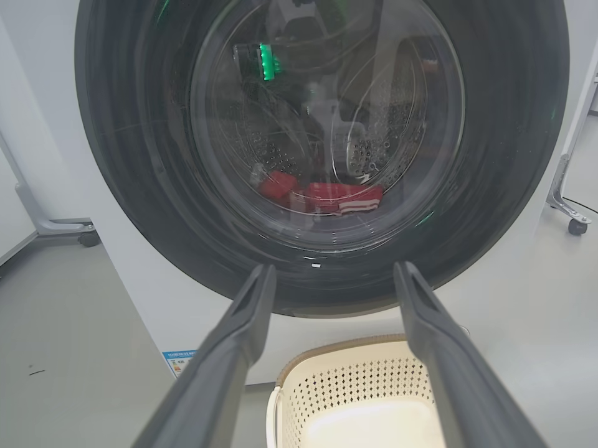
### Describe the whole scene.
A white front-loading machine with a large round dark-rimmed door stands on a grey floor, and some red and white items show through the glass. A cream basket with small holes sits in front of it, partly behind two grey gripper fingers. Wheeled stands can be seen on the floor to the left and right.

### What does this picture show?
A robot gripper is held in front of the round glass door of a white washing-type machine, with a cream perforated basket below.

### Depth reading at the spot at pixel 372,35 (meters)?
0.33

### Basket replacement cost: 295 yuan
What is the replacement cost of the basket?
295 yuan

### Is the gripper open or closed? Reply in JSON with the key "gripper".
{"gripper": "open"}

